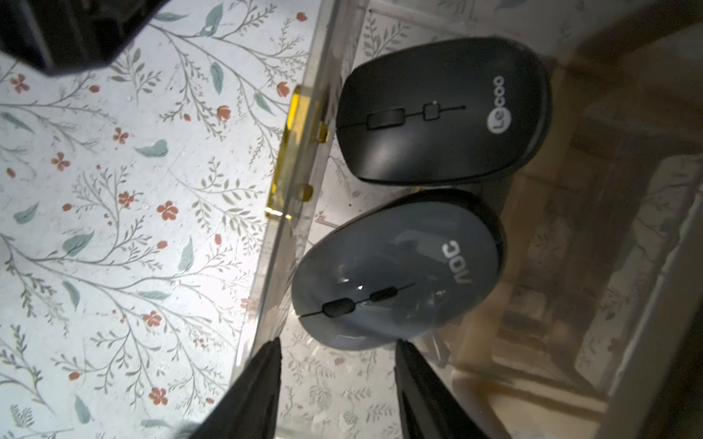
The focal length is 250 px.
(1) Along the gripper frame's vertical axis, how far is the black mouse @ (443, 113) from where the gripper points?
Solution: up by 7.7 centimeters
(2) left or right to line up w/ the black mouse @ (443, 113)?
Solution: right
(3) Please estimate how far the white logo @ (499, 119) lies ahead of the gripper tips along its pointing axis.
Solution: about 4.4 centimeters
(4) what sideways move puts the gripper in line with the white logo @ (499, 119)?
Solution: right by 6.4 centimeters
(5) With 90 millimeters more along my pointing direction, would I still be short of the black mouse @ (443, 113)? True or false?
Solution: false
